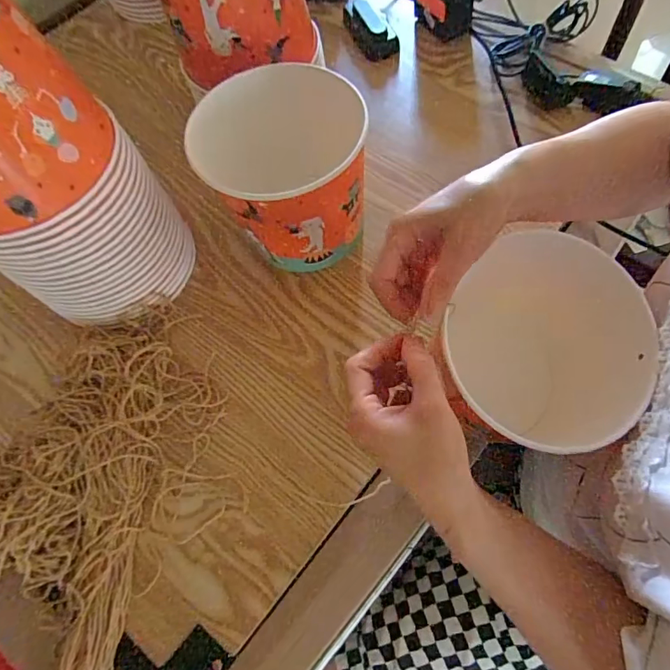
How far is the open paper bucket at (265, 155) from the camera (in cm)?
47.0
